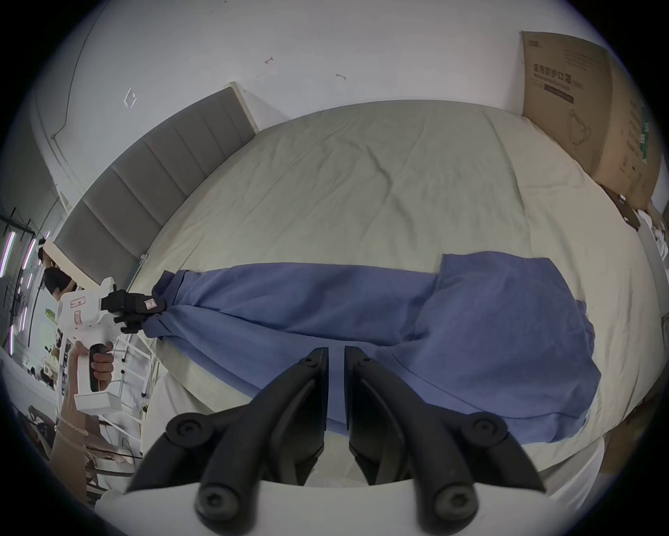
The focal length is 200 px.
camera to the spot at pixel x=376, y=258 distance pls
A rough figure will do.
roughly 0.23 m
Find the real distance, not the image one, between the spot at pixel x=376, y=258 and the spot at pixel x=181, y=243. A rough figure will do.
roughly 0.49 m
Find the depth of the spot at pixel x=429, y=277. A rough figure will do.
roughly 0.19 m
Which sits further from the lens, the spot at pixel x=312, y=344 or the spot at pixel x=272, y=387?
the spot at pixel x=312, y=344
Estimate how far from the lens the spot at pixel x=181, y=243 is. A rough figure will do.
roughly 0.41 m
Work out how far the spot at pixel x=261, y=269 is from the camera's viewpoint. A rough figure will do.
roughly 0.26 m
